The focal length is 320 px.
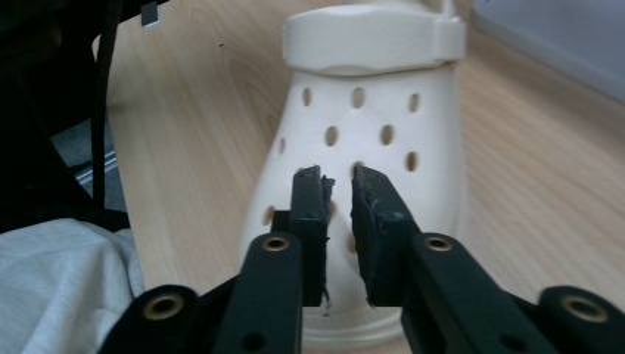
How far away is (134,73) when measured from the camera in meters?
0.33

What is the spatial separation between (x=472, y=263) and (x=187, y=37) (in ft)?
1.20

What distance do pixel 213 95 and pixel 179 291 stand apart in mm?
253

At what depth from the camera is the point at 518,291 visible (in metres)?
0.16

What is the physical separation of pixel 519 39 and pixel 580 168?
115mm

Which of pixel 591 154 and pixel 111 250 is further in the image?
pixel 111 250

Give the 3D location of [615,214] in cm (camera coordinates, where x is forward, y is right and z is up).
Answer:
(17.2, 16.5, -2.0)

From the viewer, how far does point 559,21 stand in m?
0.25

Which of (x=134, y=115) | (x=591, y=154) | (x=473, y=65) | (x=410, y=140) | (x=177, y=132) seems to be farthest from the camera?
(x=134, y=115)

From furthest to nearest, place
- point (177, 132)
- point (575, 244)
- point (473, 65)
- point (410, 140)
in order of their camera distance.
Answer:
point (177, 132) > point (473, 65) > point (575, 244) > point (410, 140)

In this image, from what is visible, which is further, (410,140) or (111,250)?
(111,250)

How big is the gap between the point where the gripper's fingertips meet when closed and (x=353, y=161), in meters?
0.02

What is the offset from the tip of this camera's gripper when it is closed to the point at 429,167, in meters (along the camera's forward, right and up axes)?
(0.010, 0.036, 0.012)

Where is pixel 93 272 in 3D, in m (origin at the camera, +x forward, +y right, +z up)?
(0.203, -0.139, -0.060)

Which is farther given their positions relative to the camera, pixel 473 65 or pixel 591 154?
pixel 473 65

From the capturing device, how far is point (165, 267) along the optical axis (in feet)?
0.67

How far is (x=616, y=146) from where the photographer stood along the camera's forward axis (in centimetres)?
19.2

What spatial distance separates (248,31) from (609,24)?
0.30m

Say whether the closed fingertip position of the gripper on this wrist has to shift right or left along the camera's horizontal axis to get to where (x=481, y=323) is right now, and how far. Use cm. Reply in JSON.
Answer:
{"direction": "right", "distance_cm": 1.8}

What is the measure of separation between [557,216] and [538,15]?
17.6 cm

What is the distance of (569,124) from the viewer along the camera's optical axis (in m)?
0.21

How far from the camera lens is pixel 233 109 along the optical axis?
0.27 metres

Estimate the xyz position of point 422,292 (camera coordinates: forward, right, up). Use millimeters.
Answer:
(64, 22, -23)

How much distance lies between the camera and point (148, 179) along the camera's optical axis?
24.7cm

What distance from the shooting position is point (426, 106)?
125 mm

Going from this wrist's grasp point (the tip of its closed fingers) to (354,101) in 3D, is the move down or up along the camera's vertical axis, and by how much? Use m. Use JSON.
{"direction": "up", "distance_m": 0.040}

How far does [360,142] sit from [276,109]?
0.15 m
